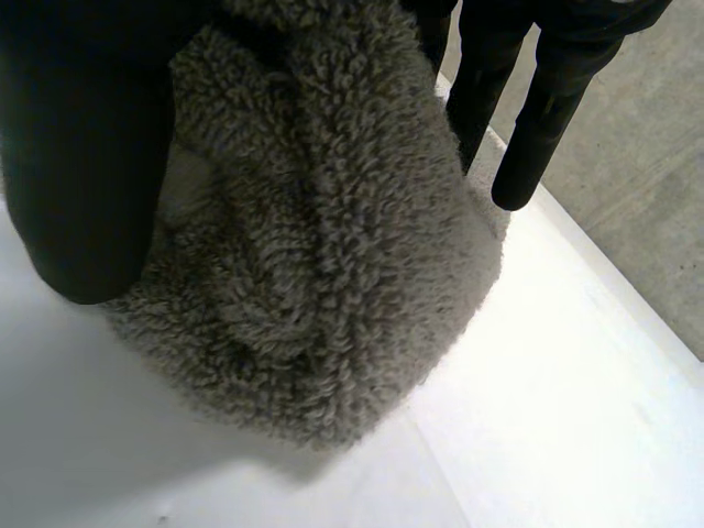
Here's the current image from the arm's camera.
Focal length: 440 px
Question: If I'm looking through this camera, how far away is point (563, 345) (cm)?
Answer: 24.7

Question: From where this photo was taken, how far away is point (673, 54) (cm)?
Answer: 53.9

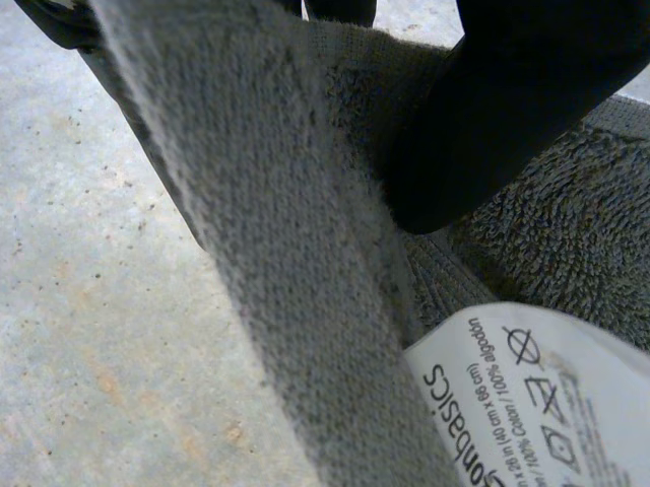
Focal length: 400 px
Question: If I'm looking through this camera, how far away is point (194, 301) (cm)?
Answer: 64.3

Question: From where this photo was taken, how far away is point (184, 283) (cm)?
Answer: 65.1

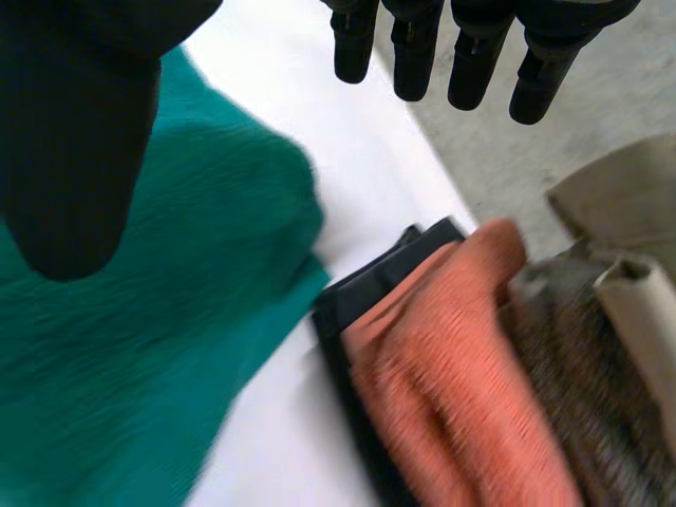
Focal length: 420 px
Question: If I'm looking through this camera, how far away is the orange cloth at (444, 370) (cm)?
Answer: 14.0

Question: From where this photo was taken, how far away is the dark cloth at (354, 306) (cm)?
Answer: 21.1

